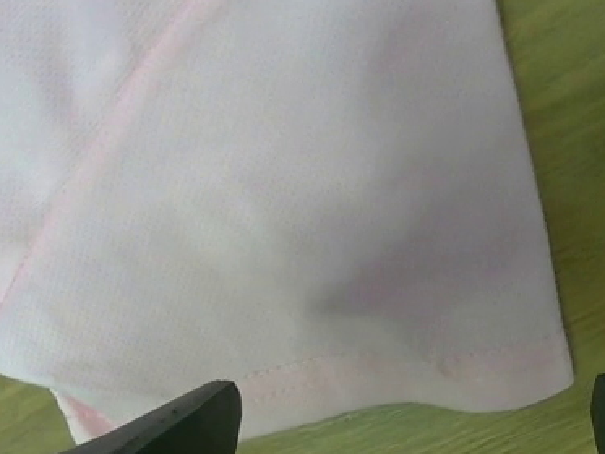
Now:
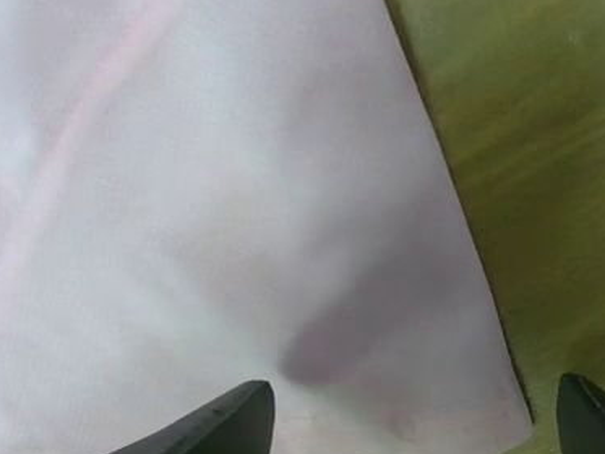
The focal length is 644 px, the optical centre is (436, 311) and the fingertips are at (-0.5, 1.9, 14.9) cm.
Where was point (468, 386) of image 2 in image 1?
[517, 330]
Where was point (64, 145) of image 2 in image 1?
[148, 67]
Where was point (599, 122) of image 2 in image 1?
out of view
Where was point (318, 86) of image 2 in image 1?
[407, 24]
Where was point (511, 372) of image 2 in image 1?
[559, 320]
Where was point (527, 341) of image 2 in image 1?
[577, 291]
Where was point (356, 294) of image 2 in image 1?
[418, 232]
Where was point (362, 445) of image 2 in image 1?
[406, 384]
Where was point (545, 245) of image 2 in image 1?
[604, 198]
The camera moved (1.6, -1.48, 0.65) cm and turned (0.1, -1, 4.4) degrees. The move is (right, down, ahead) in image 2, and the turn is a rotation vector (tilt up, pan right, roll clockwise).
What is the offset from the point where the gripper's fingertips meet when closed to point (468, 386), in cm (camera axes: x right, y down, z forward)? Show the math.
Same point in image 1: (517, 330)
Lens distortion: small
Without the rotation = (517, 330) rotated by (-0.1, 1, -4.4) degrees = (530, 324)
Disparity in x = 530 - 468 = 62 px
Pixels from centre = 530 - 436 = 94 px
Depth = (focal length * move right - pixels from centre * move ahead) / disparity = (644 * 1.6 - 94 * 0.65) / 62 = (1030.4 - 61.1) / 62 = 969.3 / 62 = 15.6 cm
Right of the camera = (x - centre x) * depth / focal length = (468 - 436) * 15.6 / 644 = 0.8 cm
Down from the camera = (y - centre y) * depth / focal length = (386 - 311) * 15.6 / 644 = 1.8 cm
Offset = (right, down, depth) - fingertips = (0.8, 1.8, 15.6) - (-0.5, 1.9, 14.9) = (1.3, -0.1, 0.7) cm
Is that point where the fingertips would close? maybe
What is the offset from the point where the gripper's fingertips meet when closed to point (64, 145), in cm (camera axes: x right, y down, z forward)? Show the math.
Same point in image 1: (148, 67)
Lens distortion: small
Without the rotation = (148, 67) rotated by (-0.1, 1, -4.4) degrees = (144, 92)
Disparity in x = 144 - 64 = 80 px
Pixels from centre = 144 - 436 = -292 px
Depth = (focal length * move right - pixels from centre * move ahead) / disparity = (644 * 1.6 - (-292) * 0.65) / 80 = (1030.4 - (-189.8)) / 80 = 1220.2 / 80 = 15.3 cm
Right of the camera = (x - centre x) * depth / focal length = (64 - 436) * 15.3 / 644 = -8.8 cm
Down from the camera = (y - centre y) * depth / focal length = (145 - 311) * 15.3 / 644 = -3.9 cm
Offset = (right, down, depth) - fingertips = (-8.8, -3.9, 15.3) - (-0.5, 1.9, 14.9) = (-8.3, -5.8, 0.4) cm
Is that point where the fingertips would close? no
